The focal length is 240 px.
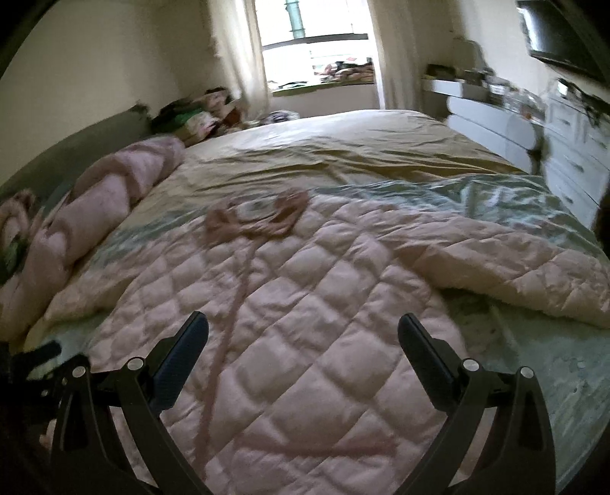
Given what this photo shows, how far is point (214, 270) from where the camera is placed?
0.367m

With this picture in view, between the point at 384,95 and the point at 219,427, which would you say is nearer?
the point at 219,427

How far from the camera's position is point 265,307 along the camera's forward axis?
11.28 inches

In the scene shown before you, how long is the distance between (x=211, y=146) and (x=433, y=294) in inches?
60.29

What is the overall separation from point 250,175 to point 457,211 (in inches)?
23.92

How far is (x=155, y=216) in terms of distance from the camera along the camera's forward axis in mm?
675

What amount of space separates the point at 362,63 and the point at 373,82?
0.280 metres

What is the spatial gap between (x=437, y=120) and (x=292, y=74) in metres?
1.935

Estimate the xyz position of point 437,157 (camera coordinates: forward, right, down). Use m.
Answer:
(0.592, 0.409, -0.284)

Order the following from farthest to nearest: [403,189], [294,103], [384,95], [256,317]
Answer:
[294,103]
[384,95]
[403,189]
[256,317]

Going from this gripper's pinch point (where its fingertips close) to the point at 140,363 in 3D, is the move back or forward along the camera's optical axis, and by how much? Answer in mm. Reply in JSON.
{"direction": "back", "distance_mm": 68}

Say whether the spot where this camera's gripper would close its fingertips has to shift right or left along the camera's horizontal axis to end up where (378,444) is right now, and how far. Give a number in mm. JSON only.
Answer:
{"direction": "right", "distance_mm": 60}

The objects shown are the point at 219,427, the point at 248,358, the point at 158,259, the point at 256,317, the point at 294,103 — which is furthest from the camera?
the point at 294,103

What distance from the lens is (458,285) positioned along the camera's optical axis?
234 millimetres

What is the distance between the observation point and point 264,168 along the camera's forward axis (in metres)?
0.745

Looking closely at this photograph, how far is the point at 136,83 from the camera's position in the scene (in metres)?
1.436

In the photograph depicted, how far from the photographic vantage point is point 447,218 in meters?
0.330

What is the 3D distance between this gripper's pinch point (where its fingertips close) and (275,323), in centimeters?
14.5

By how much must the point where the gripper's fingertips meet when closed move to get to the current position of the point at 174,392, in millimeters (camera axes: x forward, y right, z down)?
(-62, -50, 18)

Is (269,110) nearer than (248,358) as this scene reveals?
No

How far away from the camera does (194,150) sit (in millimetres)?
1396

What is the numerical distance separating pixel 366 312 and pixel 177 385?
0.702 feet

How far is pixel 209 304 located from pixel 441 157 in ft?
2.362

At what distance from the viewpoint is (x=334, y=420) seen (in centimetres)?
16.0

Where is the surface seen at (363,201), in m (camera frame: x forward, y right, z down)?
(0.427, 0.113, -0.093)

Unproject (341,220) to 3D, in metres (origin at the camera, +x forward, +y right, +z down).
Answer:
(0.399, 0.065, -0.051)

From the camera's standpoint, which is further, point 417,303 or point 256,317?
point 256,317
